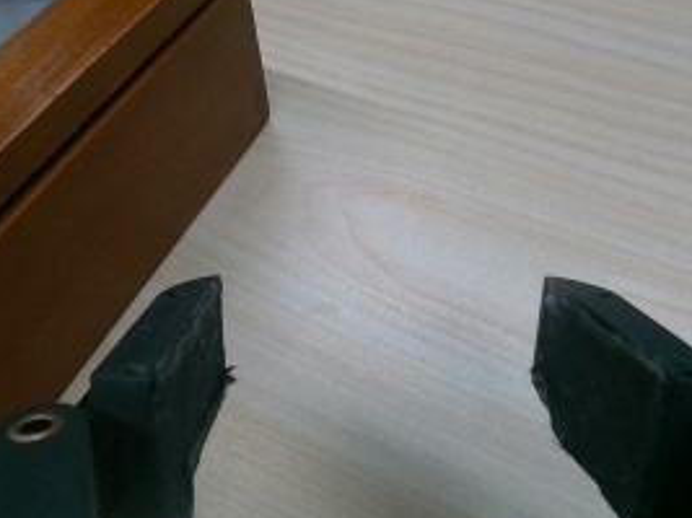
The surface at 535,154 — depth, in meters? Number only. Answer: 0.183
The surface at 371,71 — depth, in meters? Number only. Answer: 0.206
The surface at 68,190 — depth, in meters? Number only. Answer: 0.120
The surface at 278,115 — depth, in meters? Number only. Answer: 0.195
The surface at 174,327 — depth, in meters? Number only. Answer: 0.079
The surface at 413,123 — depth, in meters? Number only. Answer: 0.191
